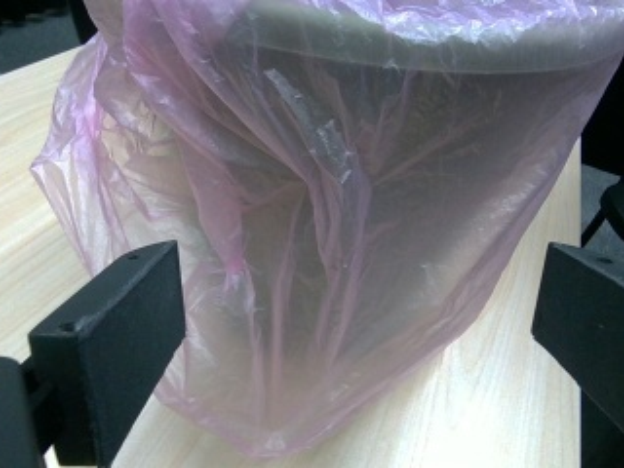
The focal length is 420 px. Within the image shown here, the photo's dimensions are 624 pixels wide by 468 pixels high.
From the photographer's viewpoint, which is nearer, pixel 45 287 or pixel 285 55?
pixel 285 55

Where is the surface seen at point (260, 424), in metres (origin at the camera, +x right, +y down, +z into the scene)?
(-0.023, 0.086, 0.191)

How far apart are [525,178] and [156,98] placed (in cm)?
12.4

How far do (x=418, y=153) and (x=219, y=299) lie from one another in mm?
98

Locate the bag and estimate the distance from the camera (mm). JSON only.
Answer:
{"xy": [338, 215], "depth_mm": 112}

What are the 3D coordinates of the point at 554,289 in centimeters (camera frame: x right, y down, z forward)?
(5.3, 1.2, 9.1)

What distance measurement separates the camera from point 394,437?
227 millimetres

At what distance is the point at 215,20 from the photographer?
0.288ft

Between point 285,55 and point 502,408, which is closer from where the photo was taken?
point 285,55

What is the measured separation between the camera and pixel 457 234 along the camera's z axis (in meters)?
0.157

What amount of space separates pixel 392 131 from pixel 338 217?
0.090 ft

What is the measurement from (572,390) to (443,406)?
8.5 centimetres

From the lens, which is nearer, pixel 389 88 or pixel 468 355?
pixel 389 88

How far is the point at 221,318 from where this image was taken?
0.169 metres

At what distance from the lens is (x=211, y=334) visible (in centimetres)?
17.3

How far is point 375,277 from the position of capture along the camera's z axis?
150mm

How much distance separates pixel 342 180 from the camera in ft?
0.332

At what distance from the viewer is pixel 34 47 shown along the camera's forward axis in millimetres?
2000
